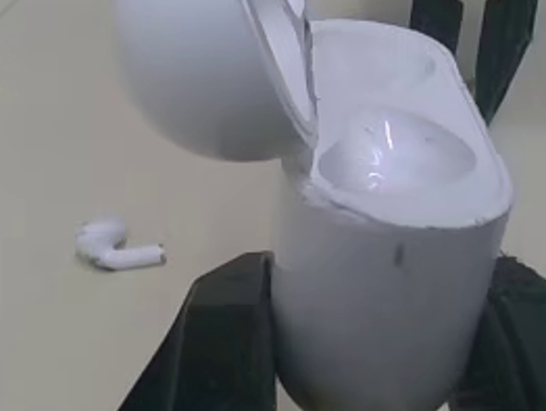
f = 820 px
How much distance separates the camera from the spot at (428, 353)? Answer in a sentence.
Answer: Seen from the camera, the spot at (428, 353) lies at a depth of 2.9 in.
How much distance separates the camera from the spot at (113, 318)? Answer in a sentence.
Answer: Seen from the camera, the spot at (113, 318) lies at a depth of 9.9 in.
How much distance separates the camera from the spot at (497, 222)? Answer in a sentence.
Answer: Seen from the camera, the spot at (497, 222) lies at a depth of 2.7 in.
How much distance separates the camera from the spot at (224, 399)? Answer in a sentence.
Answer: Seen from the camera, the spot at (224, 399) lies at a depth of 2.6 in.
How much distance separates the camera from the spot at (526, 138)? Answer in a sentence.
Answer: Seen from the camera, the spot at (526, 138) lies at a depth of 12.0 in.
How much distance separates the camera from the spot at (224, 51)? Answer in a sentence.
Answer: Seen from the camera, the spot at (224, 51) lies at a depth of 2.5 in.
